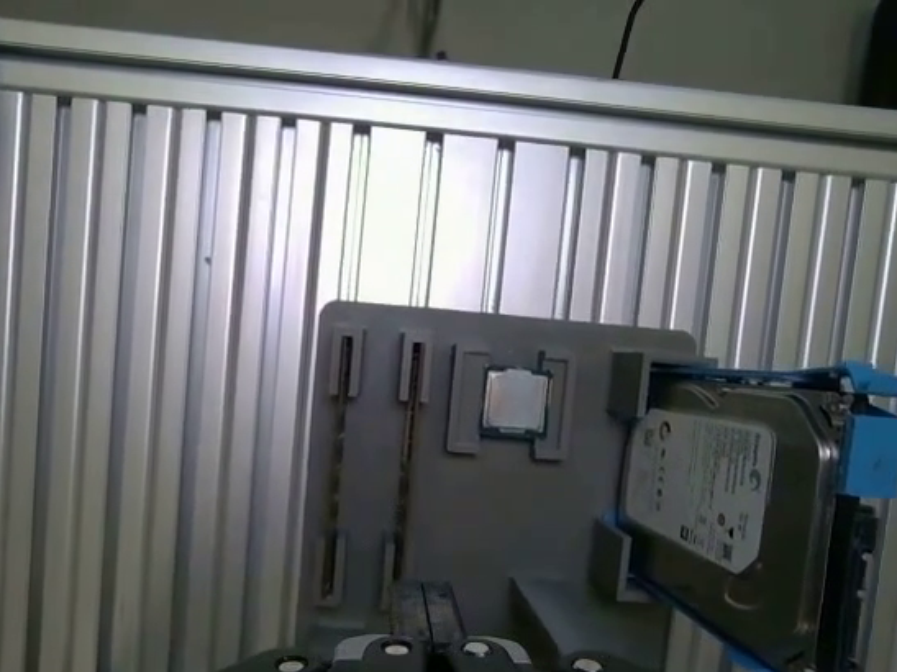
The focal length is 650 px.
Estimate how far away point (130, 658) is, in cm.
36.1
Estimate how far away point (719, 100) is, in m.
0.349
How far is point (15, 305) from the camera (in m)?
0.347
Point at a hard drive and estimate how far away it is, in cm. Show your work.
Location: (751, 541)
Edges: (733, 642), (762, 386)
Size in the image = √((762 - 733)² + (642 - 386)²) = 258 px
True size ≈ 9.9 cm
Distance = focal length · true size / size in the image = 650 · 9.9 / 258 = 24.9 cm
